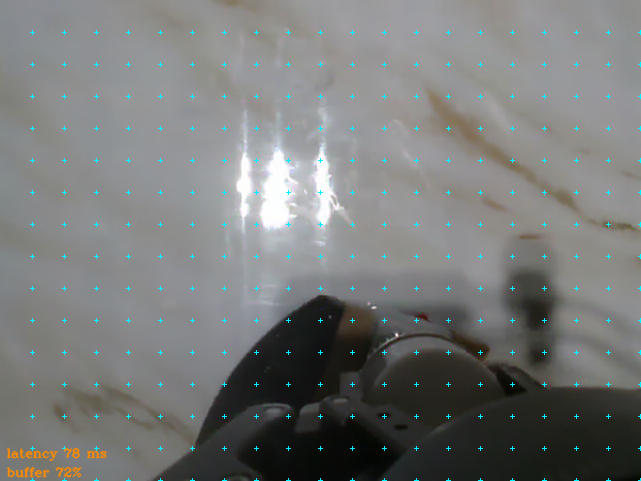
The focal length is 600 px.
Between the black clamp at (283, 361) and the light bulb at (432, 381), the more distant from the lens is the black clamp.
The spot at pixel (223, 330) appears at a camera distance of 0.307 m.
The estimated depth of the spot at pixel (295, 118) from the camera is 0.310 m.
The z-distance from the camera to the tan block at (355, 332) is 0.251 m.
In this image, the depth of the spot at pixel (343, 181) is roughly 0.311 m.
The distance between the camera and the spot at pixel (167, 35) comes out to 0.309 m.
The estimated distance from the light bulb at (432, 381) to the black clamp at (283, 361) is 0.083 m.
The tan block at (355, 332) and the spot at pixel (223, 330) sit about 0.085 m from each other.
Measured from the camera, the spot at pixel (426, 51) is 0.313 m away.
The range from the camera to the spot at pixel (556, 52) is 0.315 m.
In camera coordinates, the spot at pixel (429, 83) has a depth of 0.312 m.
